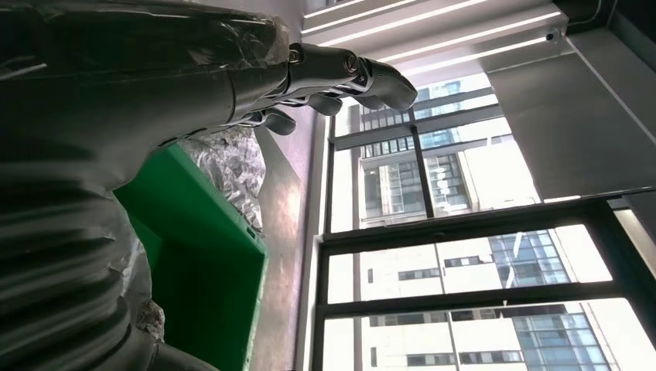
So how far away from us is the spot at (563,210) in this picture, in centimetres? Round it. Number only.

241

